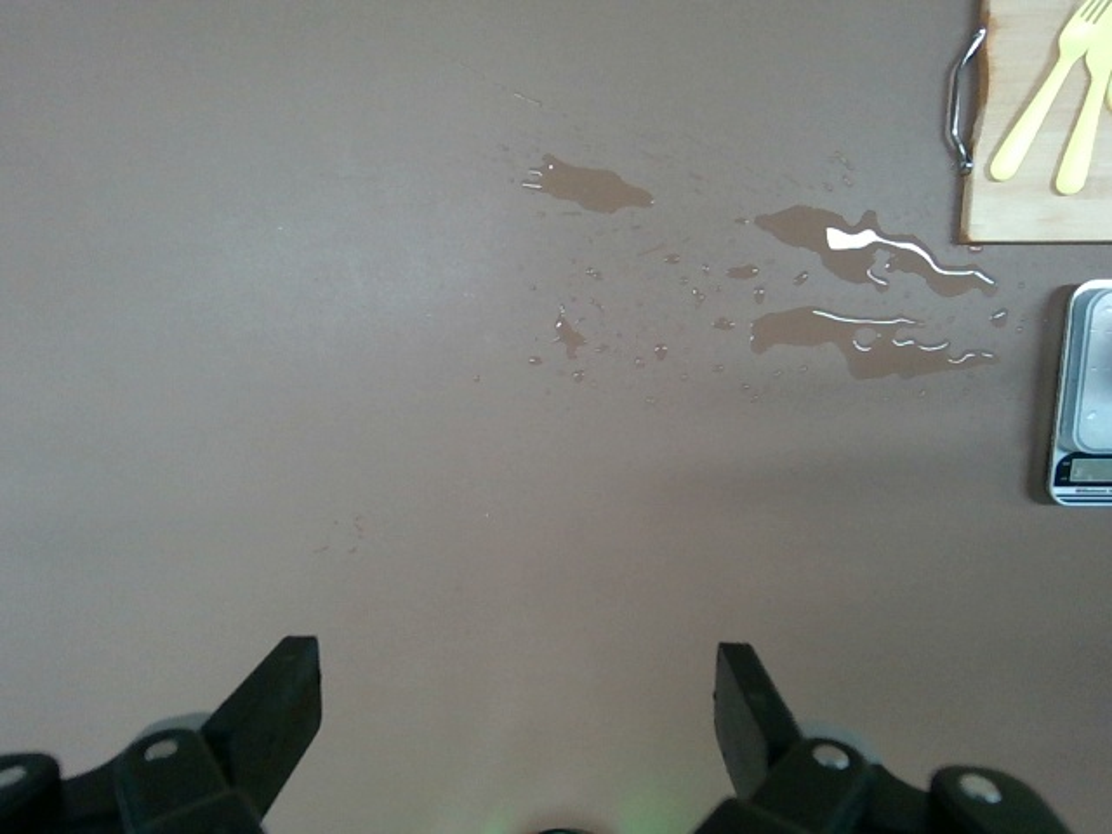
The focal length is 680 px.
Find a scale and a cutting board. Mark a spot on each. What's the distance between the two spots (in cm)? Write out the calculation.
Scale: pixel (1079, 478), depth ≈ 60.6 cm
Cutting board: pixel (1020, 209), depth ≈ 57.6 cm
Gap across the image ≈ 24.7 cm
Depth gap = 60.6 − 57.6 = 3.0 cm
Distance = √(gap across the image² + depth gap²) = √(24.7² + 3.0²) = 24.9 cm
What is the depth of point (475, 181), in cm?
60.2
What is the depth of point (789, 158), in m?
0.590
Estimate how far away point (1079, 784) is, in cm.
68.2
